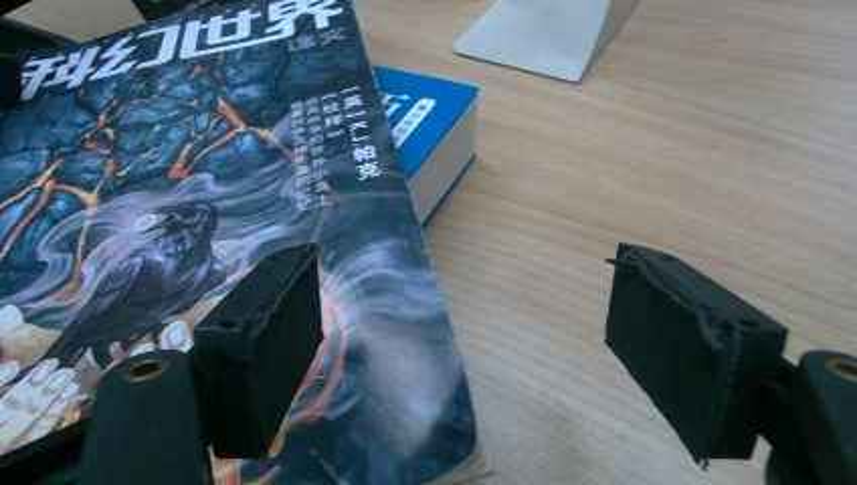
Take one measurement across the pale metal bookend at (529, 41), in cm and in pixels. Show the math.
True size ≈ 9.0 cm
Endpoints: (457, 41), (609, 41)
Apparent size = 609 − 457 = 152 px
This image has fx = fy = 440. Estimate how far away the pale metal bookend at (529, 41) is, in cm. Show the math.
Depth = focal length × true size / apparent size = 440 × 9.0 / 152 = 26.1 cm
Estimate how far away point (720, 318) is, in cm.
6.6
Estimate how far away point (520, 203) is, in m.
0.198
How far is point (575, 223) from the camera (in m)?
0.187
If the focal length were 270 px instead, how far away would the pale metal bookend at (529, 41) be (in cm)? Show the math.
Depth = focal length × true size / apparent size = 270 × 9.0 / 152 = 16.0 cm
